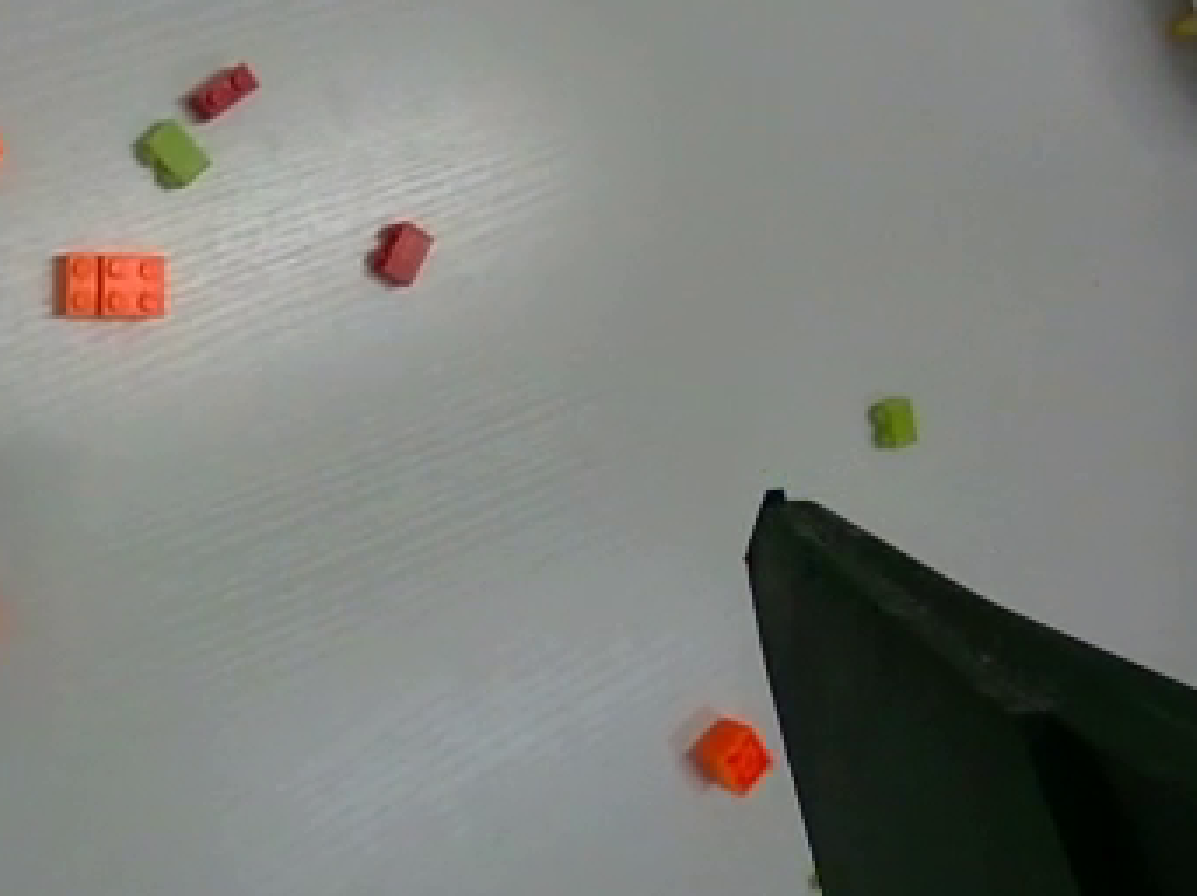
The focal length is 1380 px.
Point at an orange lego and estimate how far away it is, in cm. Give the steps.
Location: (103, 285)
Edges: (57, 285), (166, 285)
Size in the image = 166 - 57 = 109 px
Real size ~ 2.7 cm
Distance = focal length * real size / size in the image = 1380 * 2.7 / 109 = 34.2 cm
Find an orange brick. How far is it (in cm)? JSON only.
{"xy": [733, 757], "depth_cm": 42.5}
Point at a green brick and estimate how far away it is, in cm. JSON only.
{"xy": [173, 155], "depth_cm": 35.4}
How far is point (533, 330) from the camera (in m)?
0.41
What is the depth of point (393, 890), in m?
0.39
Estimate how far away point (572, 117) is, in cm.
41.1
